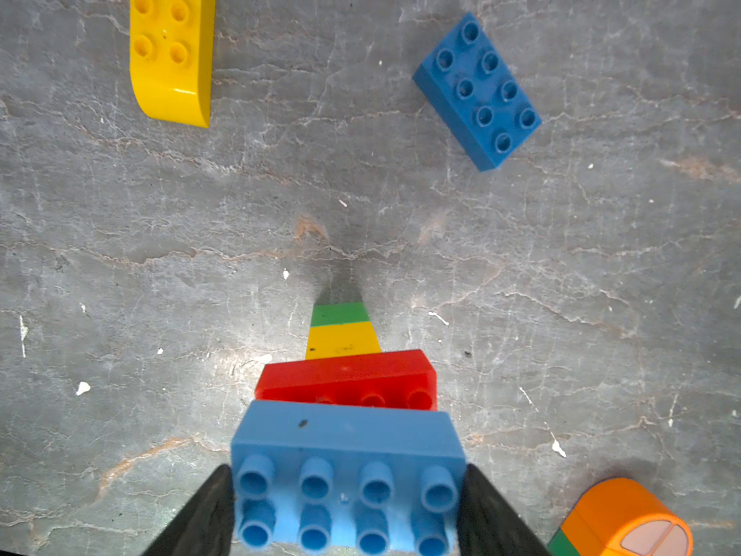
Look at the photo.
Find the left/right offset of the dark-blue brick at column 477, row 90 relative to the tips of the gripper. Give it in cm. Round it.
The side offset from the fingertips to the dark-blue brick at column 477, row 90 works out to 7 cm right.
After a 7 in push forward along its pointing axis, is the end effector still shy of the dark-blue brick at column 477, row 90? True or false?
False.
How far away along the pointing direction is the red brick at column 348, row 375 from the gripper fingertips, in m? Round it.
The red brick at column 348, row 375 lies ahead of the gripper tips, along the gripper axis, by 0.03 m.
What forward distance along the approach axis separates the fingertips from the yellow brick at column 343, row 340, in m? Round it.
Depth-wise, along the approach, the yellow brick at column 343, row 340 lies in front of the fingers by 0.06 m.
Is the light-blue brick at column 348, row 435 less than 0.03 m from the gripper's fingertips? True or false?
True.
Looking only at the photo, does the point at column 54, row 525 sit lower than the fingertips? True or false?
True.
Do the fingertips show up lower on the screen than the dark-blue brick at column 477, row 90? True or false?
True.
